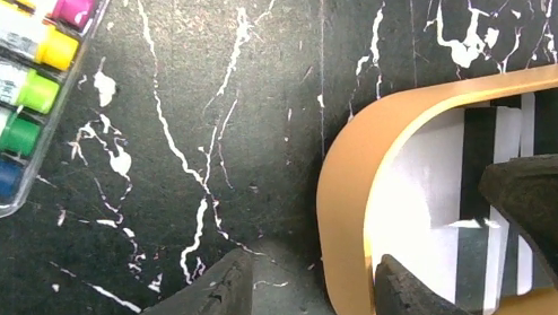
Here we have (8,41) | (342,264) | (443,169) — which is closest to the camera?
(8,41)

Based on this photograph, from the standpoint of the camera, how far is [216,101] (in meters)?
0.160

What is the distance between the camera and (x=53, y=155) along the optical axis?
0.479 feet

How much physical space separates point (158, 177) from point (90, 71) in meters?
0.036

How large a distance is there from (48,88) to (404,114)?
0.319 ft

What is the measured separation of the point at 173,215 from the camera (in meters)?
0.160

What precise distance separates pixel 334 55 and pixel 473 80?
0.170 ft

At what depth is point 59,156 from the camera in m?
0.146

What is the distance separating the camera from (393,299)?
0.102 metres

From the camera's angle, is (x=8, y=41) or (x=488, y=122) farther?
(x=488, y=122)

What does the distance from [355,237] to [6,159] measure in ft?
0.315

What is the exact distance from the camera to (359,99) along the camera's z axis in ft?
0.583

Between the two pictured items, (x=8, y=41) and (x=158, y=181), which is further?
(x=158, y=181)

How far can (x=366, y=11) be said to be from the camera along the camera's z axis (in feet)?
0.569

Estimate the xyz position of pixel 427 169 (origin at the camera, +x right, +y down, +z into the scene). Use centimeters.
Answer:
(5.5, 0.5, 17.6)

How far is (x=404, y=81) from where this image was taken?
0.183 metres

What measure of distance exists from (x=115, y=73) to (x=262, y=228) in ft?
0.224

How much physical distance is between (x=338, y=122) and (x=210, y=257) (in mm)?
65

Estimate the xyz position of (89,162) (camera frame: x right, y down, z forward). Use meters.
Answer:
(-0.055, 0.002, 0.149)

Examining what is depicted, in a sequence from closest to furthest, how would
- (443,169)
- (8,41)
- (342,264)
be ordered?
(8,41) → (342,264) → (443,169)

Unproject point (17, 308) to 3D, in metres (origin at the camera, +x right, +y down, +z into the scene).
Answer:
(-0.078, 0.046, 0.148)

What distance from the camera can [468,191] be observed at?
0.182 meters

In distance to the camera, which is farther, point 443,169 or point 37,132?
point 443,169
